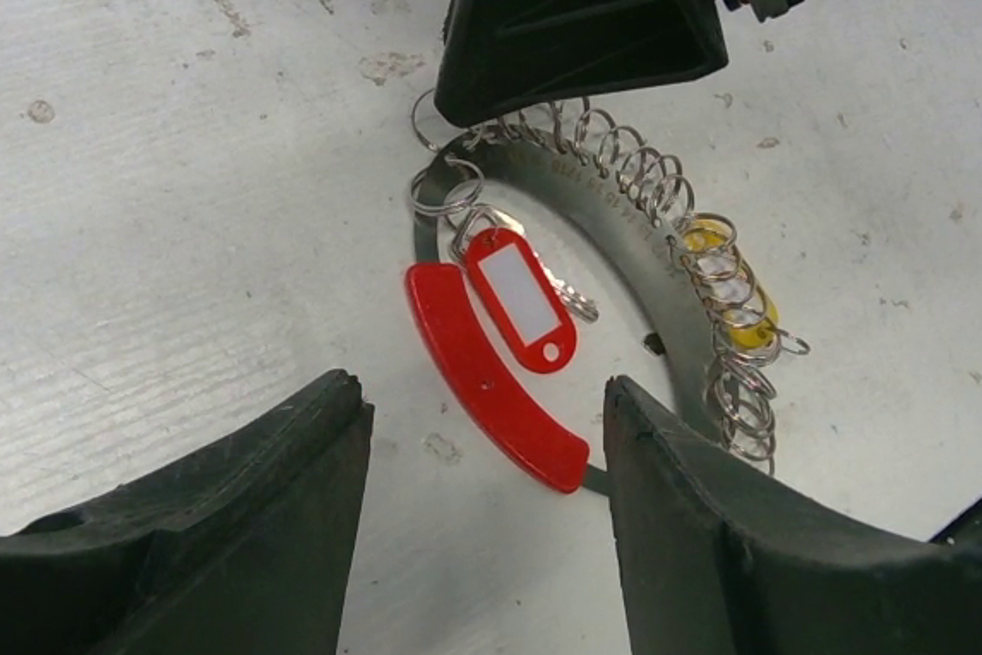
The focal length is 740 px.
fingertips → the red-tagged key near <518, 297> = 3 in
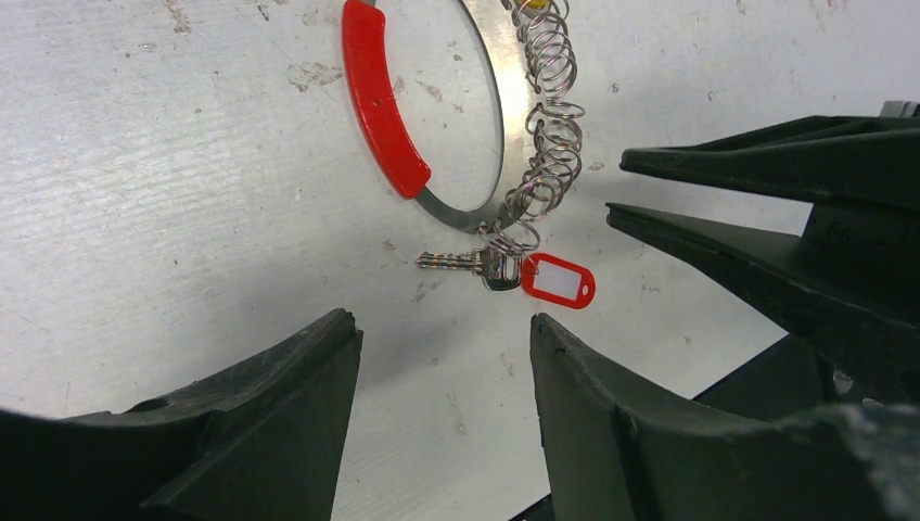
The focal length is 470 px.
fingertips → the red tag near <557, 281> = 4 in
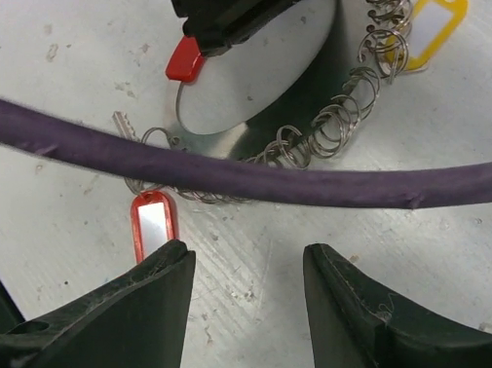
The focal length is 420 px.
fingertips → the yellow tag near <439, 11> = 6 in
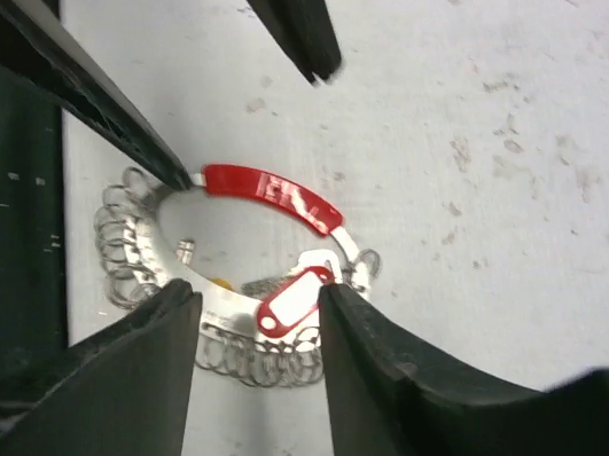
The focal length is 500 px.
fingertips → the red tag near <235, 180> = 5 in
